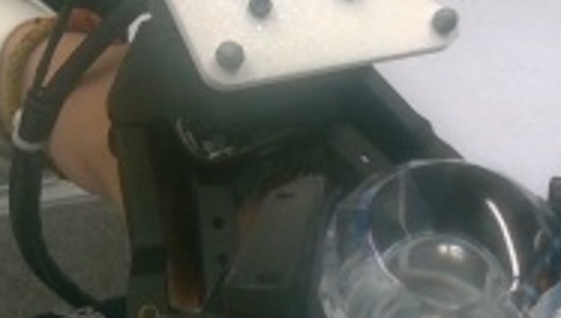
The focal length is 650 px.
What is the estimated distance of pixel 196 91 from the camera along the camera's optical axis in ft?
0.59

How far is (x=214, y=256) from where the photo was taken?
17.8 centimetres

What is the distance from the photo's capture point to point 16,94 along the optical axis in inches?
10.43

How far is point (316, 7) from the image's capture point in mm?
141

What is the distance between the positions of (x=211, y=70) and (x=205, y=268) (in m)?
0.07

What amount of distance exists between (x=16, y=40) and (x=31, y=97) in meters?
0.04

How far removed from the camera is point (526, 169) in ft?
1.07

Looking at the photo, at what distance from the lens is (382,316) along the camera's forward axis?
0.08 m

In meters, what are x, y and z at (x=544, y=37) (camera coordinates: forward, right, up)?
(0.427, 0.179, 0.083)

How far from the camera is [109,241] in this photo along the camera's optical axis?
1.21 m

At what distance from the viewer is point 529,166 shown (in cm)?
32.9

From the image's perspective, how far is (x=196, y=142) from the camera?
0.18 meters

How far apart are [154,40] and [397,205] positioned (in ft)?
0.36

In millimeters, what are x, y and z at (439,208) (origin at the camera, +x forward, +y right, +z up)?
(88, 22, -7)

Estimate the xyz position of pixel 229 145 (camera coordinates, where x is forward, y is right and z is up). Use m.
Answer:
(0.180, -0.013, 0.003)

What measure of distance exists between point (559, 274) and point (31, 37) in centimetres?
23.3
